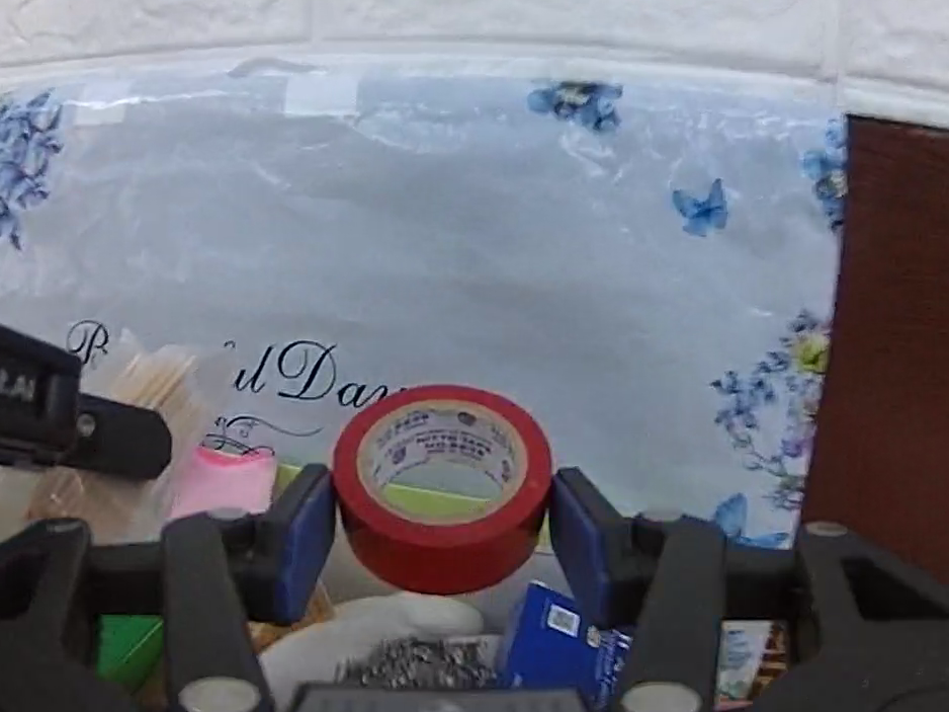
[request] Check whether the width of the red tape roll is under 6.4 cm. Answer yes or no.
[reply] Yes.
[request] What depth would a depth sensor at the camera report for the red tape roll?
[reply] ~14.6 cm.
